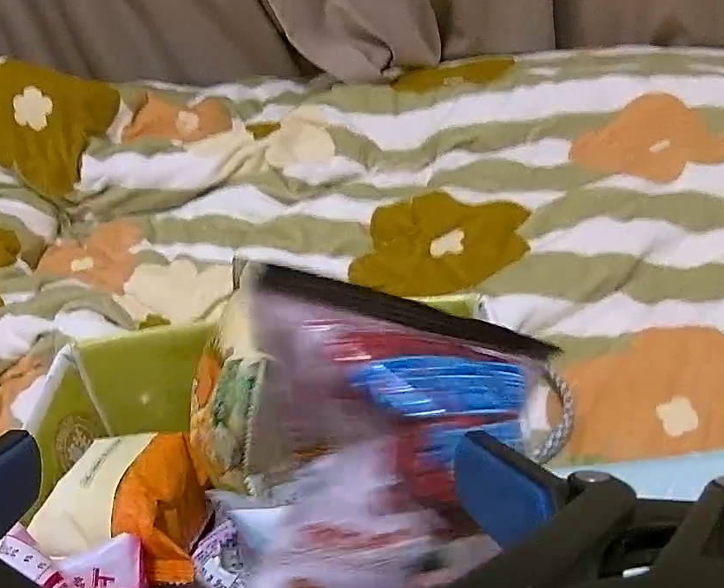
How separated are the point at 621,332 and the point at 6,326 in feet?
2.438

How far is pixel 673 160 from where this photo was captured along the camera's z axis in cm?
85.5

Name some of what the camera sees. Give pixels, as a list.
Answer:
- purple Sponge Crunch bag [373, 436]

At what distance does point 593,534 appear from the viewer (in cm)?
7.8

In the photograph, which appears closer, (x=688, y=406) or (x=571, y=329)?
(x=688, y=406)

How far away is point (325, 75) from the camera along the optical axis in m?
1.217

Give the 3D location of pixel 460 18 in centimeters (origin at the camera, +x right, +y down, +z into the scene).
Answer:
(20.9, -53.3, 118.2)

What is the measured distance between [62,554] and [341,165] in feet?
2.654

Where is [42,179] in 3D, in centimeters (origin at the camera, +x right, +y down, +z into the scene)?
(-53.6, -19.9, 99.3)

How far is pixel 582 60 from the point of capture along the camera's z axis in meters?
1.131

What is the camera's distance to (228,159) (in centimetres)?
99.8

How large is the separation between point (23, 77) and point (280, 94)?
1.623 ft

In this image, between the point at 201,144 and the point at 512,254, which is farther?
the point at 201,144

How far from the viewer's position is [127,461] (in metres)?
0.274

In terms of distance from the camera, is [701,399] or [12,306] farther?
[12,306]

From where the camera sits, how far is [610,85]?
3.252 ft

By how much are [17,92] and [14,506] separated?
1074 millimetres

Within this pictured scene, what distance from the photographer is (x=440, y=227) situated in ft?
2.779
